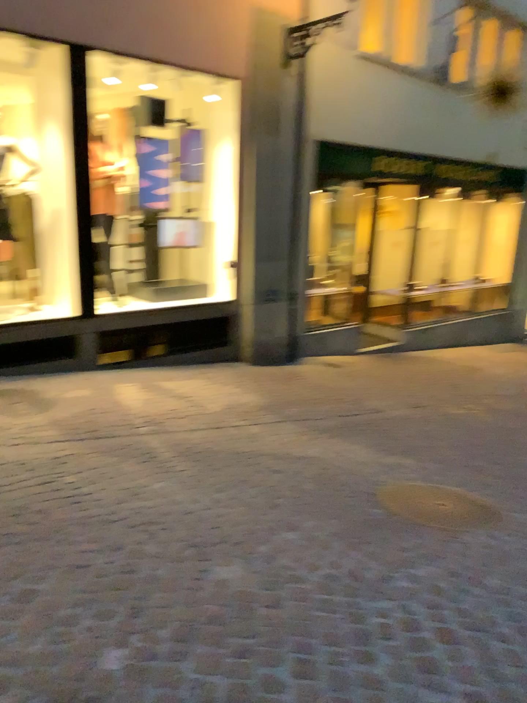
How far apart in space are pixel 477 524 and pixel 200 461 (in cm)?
164

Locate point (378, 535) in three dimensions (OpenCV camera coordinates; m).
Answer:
(0.57, 0.93, 2.83)

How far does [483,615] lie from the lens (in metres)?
2.21

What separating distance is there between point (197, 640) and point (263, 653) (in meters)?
0.22

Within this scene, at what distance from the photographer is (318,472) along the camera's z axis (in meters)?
3.67

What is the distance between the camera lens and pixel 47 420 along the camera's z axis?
414cm

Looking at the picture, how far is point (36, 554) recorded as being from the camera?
236 cm

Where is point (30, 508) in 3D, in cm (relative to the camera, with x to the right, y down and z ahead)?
(-110, 78, 276)

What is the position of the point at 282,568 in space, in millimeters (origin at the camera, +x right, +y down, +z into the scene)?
(85, 935, 2424)

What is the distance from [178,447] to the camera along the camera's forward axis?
387 centimetres

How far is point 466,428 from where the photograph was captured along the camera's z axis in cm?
494

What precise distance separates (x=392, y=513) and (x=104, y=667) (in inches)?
70.7

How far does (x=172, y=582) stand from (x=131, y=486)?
38.8 inches

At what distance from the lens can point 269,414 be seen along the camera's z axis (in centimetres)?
493

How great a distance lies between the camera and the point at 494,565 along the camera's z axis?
2609 mm

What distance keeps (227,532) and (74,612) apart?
848 mm

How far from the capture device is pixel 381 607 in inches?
86.7
